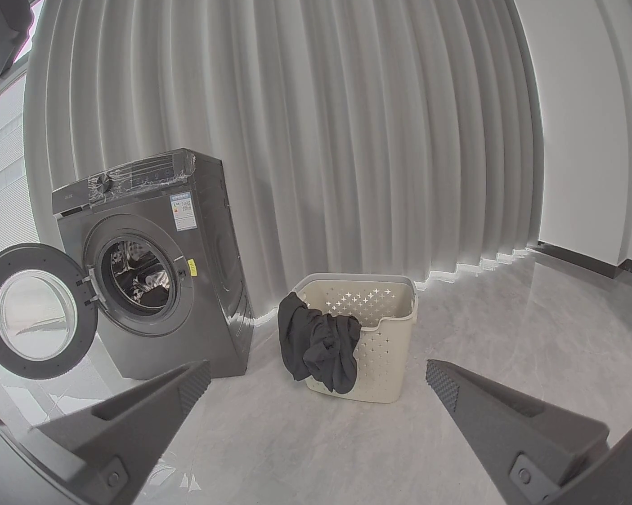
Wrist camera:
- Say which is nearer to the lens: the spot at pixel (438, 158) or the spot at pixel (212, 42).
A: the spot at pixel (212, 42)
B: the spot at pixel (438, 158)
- A
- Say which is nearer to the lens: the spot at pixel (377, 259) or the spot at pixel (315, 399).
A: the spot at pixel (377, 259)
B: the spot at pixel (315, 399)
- B
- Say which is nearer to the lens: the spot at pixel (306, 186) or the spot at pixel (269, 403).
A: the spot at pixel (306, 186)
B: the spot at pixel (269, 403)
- B
